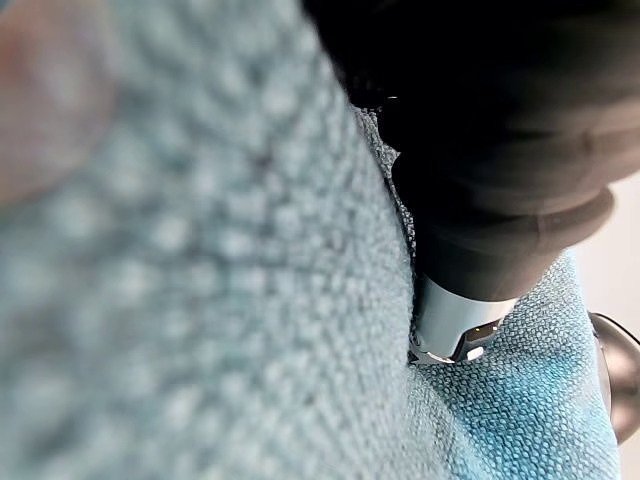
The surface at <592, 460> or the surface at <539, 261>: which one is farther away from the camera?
surface at <592, 460>
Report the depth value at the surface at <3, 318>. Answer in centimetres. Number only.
3.3
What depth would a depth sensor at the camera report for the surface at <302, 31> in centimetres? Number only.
4.4
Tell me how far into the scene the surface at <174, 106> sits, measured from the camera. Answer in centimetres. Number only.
3.7
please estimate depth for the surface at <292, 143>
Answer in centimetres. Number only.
4.6
